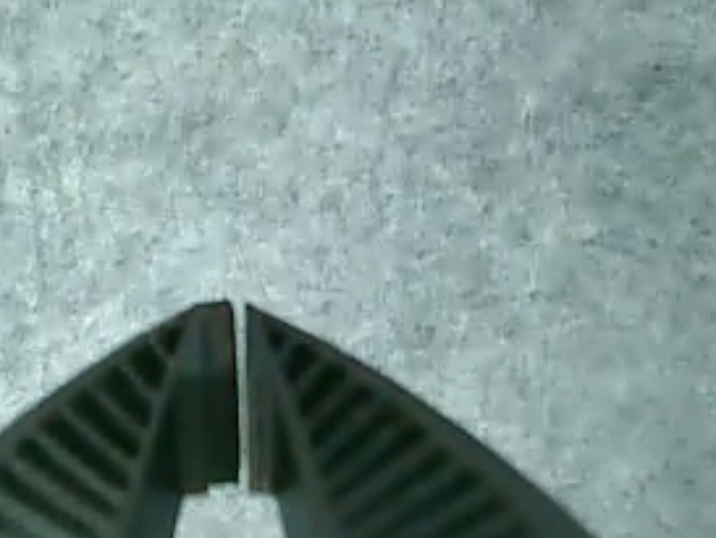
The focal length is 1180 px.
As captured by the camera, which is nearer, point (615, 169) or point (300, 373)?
point (300, 373)

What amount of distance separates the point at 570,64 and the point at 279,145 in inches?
2.42

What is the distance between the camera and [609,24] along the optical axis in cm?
23.7

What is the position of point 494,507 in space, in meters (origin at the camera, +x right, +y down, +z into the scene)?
(0.011, 0.019, 0.100)

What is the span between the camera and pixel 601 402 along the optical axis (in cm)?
25.9

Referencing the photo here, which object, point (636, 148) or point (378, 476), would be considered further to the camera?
point (636, 148)

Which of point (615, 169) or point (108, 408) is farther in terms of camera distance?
point (615, 169)

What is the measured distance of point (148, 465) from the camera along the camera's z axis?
4.22 inches

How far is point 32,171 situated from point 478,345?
101 millimetres

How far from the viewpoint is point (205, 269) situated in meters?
0.25

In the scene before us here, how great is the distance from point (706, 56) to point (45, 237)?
0.14 metres

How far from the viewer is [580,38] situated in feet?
0.78

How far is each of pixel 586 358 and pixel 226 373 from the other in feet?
0.48

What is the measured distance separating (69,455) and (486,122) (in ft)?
0.50

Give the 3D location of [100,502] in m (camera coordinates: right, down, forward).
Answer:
(-0.021, 0.019, 0.101)

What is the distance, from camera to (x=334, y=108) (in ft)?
0.79

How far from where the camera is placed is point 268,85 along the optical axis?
0.785 feet

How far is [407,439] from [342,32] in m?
0.14

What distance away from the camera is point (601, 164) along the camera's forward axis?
0.804 ft

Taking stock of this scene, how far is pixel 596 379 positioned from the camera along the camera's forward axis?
0.26 metres

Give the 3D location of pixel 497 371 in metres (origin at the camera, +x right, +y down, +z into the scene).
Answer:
(0.029, 0.021, 0.257)
